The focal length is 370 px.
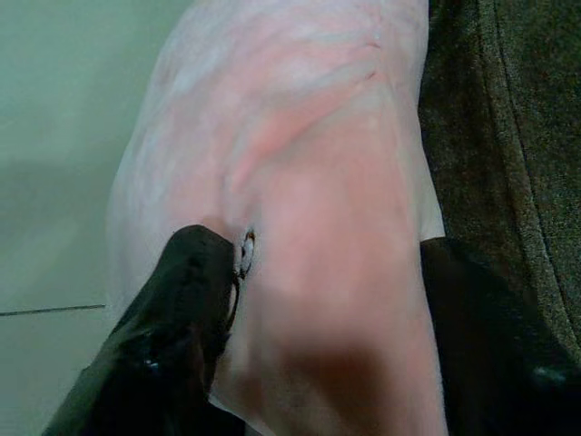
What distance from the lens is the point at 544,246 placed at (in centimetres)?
13.1

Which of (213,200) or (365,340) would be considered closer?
(365,340)

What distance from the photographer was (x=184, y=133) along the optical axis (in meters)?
0.136

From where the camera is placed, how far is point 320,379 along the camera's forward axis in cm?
6.9

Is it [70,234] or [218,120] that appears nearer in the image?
[218,120]

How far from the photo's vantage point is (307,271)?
0.238 feet

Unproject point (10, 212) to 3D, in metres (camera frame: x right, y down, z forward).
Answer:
(-0.333, -0.005, 0.434)

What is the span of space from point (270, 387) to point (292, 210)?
3.7cm

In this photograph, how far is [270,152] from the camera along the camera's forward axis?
91 mm

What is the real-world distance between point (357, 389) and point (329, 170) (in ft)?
0.140

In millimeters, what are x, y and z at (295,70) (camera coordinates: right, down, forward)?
(0, -42, 108)

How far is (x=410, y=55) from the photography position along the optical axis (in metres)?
0.131

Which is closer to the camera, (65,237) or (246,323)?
(246,323)

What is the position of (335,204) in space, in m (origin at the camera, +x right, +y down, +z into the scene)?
(0.009, -0.002, 0.076)

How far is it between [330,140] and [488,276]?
0.141 feet

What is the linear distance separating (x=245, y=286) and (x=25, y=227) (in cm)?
46.2

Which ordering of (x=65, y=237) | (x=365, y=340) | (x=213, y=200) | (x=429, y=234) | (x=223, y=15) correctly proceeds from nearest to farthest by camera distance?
(x=365, y=340) < (x=429, y=234) < (x=213, y=200) < (x=223, y=15) < (x=65, y=237)

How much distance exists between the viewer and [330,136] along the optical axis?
3.35 inches

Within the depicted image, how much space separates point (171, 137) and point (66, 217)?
14.87 inches

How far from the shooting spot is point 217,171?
11.2 centimetres

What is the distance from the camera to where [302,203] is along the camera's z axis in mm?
76

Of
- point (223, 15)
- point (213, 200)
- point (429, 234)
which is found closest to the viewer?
point (429, 234)
